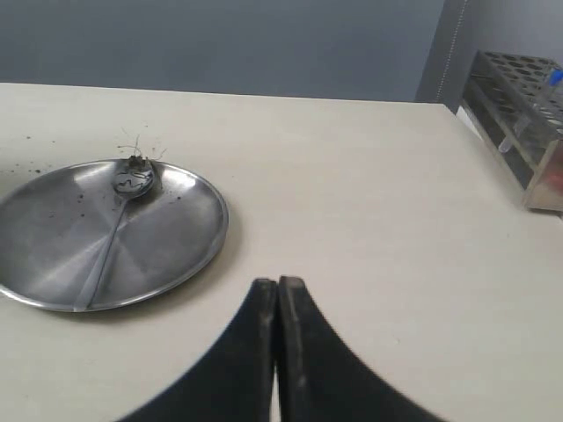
From where this photo was taken, how far away is point (558,79)? A rough figure will do. Write numbers in words.
Five hundred twenty-eight millimetres
Is point (25,366) at less than 130 millimetres from the camera? Reply YES or NO.
NO
If I'm looking through this camera, how far away is point (259,242)? A rough figure will do. Write numbers in words.
Four hundred two millimetres
camera to point (309,343) distance pls
A rough figure will do. Write numbers in words.
Eighty-two millimetres
What's the spatial distance between point (556,180) and point (25,366)? A rough figure will do. Write numbers in words.
Five hundred millimetres
depth from camera for point (230,338)
A rough figure will do. Write numbers in words.
Eighty-four millimetres
